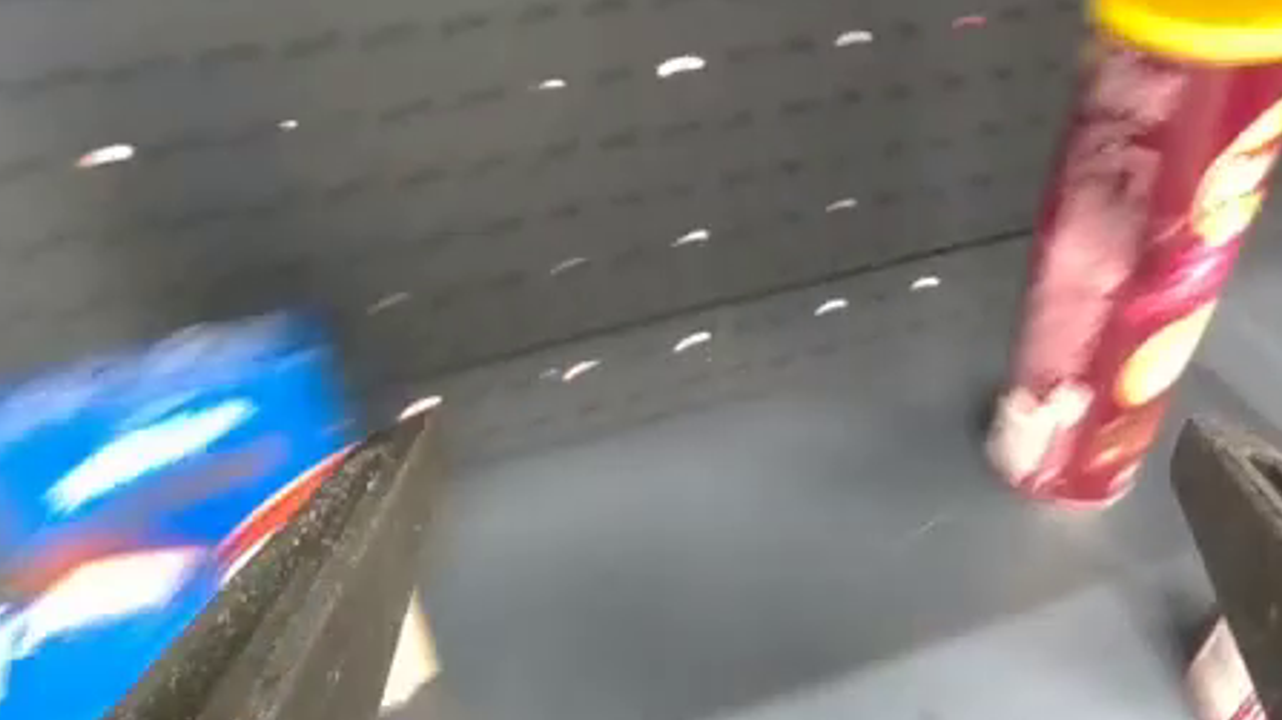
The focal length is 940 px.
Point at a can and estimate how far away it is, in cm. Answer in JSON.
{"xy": [1208, 38], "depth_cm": 26.5}
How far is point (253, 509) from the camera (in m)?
0.26
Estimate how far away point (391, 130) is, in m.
0.33
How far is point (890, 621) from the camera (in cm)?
36.2
